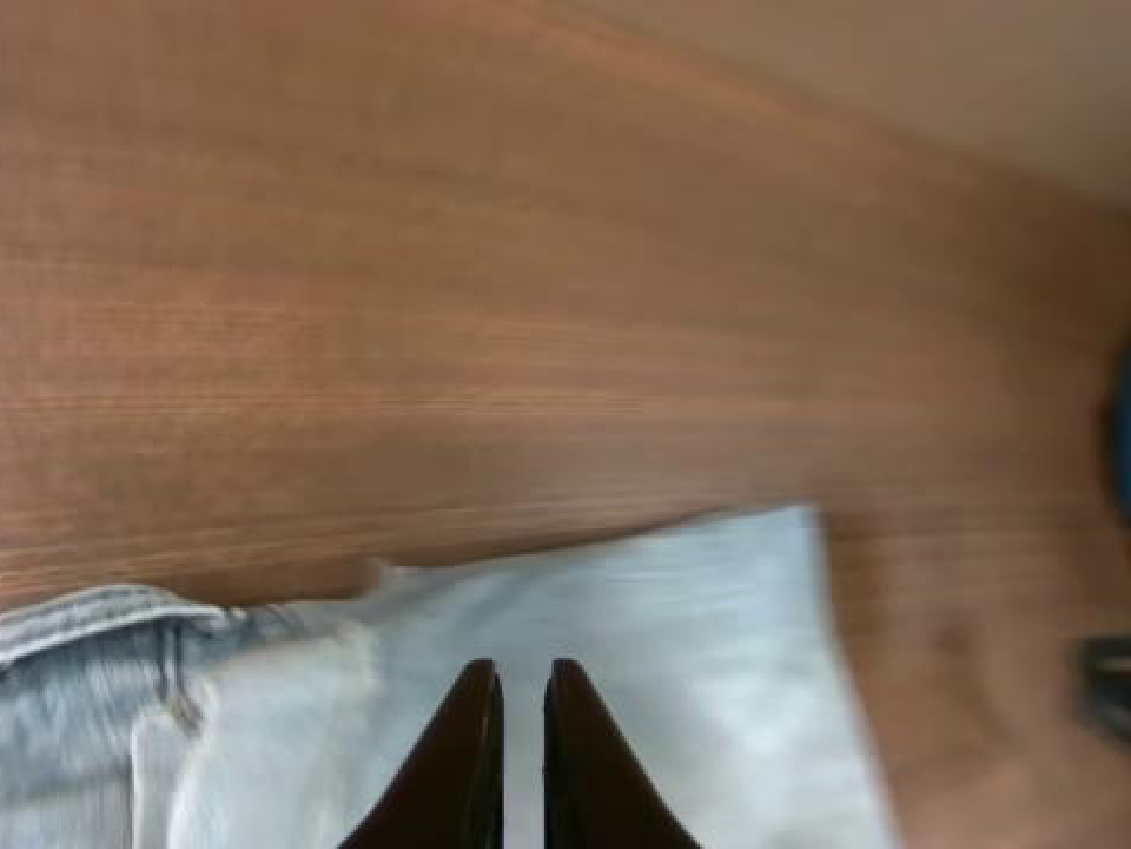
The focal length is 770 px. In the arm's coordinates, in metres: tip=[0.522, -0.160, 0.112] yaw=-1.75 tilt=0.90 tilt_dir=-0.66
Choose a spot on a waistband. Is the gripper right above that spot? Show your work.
Waistband: pixel (78, 619)
Where the gripper would land: (284, 681)
Error right in the picture ≈ -0.049 m
Error up in the picture ≈ 0.013 m
Picture right, in the arm's axes = (cos(yaw), sin(yaw)) = (cos(-1.75), sin(-1.75)) = (-0.178, -0.984)
Picture up, in the arm's axes = (-sin(yaw), cos(yaw)) = (0.984, -0.178)
Move = error right × picture right + error up × picture up = -0.049 × (-0.178, -0.984) + 0.013 × (0.984, -0.178) = (0.022, 0.046) m
Goal = tip + move = (0.522, -0.160) + (0.022, 0.046) = (0.544, -0.114) m
Length of the move = √(0.022² + 0.046²) = 0.051 m
Lined up (within 0.02 m)? 0.051 ≥ 0.02, so no
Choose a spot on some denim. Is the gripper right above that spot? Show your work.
Denim: pixel (693, 649)
Where the gripper would land: (284, 681)
Error right in the picture ≈ 0.143 m
Error up in the picture ≈ 0.011 m
Picture right, in the arm's axes = (cos(yaw), sin(yaw)) = (cos(-1.75), sin(-1.75)) = (-0.178, -0.984)
Picture up, in the arm's axes = (-sin(yaw), cos(yaw)) = (0.984, -0.178)
Move = error right × picture right + error up × picture up = 0.143 × (-0.178, -0.984) + 0.011 × (0.984, -0.178) = (-0.015, -0.143) m
Goal = tip + move = (0.522, -0.160) + (-0.015, -0.143) = (0.507, -0.303) m
Length of the move = √((-0.015)² + (-0.143)²) = 0.144 m
Lined up (within 0.02 m)? 0.144 ≥ 0.02, so no
